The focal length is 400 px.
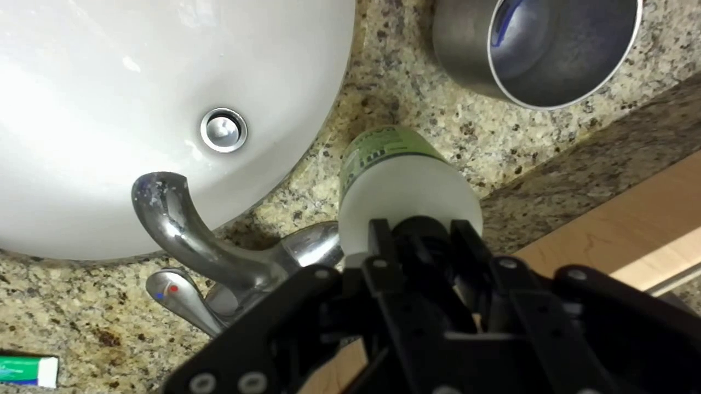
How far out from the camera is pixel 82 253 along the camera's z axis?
353mm

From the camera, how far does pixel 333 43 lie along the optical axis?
301mm

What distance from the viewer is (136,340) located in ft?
1.286

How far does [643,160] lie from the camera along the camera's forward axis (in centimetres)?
29.3

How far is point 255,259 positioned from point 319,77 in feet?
0.491

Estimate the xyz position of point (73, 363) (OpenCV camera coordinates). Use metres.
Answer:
(-0.273, 0.161, 0.396)

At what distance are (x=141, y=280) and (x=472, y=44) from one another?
0.335 metres

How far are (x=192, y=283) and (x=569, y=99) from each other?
0.772 ft

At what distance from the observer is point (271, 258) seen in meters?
0.328

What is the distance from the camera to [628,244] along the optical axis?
24.5cm

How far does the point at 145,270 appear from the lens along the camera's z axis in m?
0.361

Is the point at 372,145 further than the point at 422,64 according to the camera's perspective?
No

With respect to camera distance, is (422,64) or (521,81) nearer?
(521,81)

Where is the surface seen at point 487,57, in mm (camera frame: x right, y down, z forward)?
(67, -70, 197)

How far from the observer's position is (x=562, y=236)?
278 mm

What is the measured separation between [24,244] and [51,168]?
0.253 feet

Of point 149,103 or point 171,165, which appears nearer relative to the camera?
point 149,103

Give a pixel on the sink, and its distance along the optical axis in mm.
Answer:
(82, 137), 313 mm
